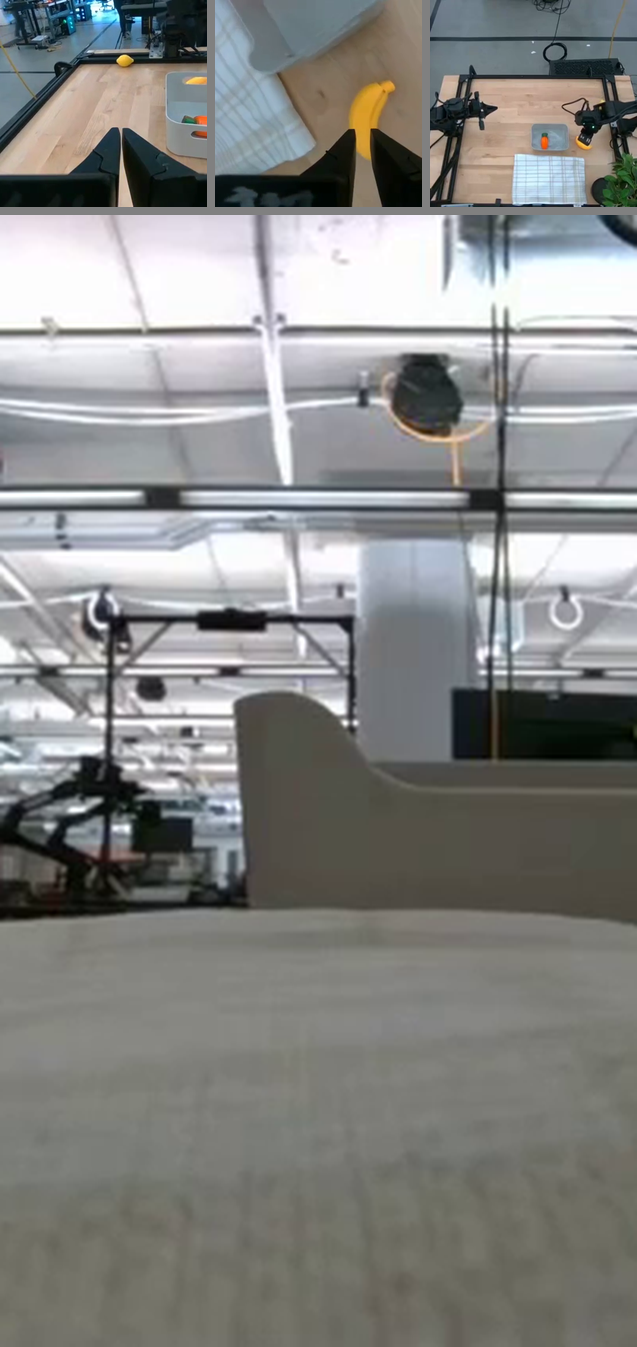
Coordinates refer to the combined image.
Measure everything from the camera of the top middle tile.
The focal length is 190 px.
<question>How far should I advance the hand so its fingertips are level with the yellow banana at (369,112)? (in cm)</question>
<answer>7.7 cm</answer>
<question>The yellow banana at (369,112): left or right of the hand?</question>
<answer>Right</answer>
